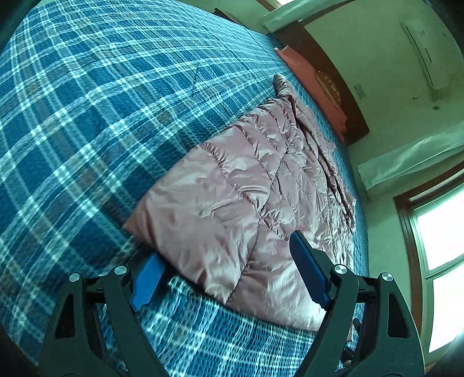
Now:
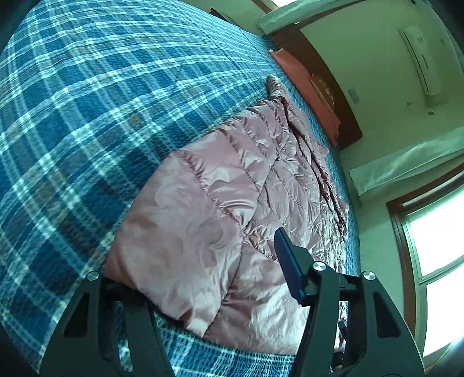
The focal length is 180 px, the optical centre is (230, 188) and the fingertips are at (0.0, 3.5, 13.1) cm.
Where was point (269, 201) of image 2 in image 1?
[280, 189]
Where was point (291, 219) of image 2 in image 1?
[301, 207]
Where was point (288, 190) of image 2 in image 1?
[297, 181]
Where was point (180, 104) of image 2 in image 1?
[200, 103]
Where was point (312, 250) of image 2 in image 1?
[321, 237]
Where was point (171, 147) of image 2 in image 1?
[195, 141]
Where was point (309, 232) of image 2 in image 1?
[318, 220]
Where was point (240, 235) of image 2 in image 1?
[256, 216]
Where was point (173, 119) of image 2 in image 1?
[195, 116]
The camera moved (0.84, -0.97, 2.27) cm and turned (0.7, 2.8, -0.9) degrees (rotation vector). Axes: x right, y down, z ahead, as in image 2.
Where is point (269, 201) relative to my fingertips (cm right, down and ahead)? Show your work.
Match in image 1: (280, 189)
Lens distortion: small
Corrected for the turn = (280, 189) rotated by (-0.7, -2.8, 0.9) degrees = (271, 192)
Disparity in y = 192 − 201 = -9 px, too small to triangulate
Depth ≈ 19.2 cm
Right of the camera = (x − centre x) × depth / focal length = (269 − 230) × 19.2 / 180 = 4.2 cm
Down from the camera = (y − centre y) × depth / focal length = (201 − 188) × 19.2 / 180 = 1.4 cm
From the fingertips = (right, down, depth) − fingertips = (4.2, 1.4, 19.2) − (0.0, 3.5, 13.1) = (4.2, -2.1, 6.1) cm
Between the fingers? no
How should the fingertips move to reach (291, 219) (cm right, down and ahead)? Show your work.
Match in image 1: (301, 207)
Lens distortion: small
Corrected for the turn = (301, 207) rotated by (-0.7, -2.8, 0.9) degrees = (291, 210)
Disparity in y = 210 − 219 = -9 px, too small to triangulate
Depth ≈ 22.0 cm
Right of the camera ≈ 7.8 cm
Down from the camera ≈ 4.0 cm
From the fingertips = (right, down, depth) − fingertips = (7.8, 4.0, 22.0) − (0.0, 3.5, 13.1) = (7.8, 0.5, 8.9) cm
Between the fingers? no
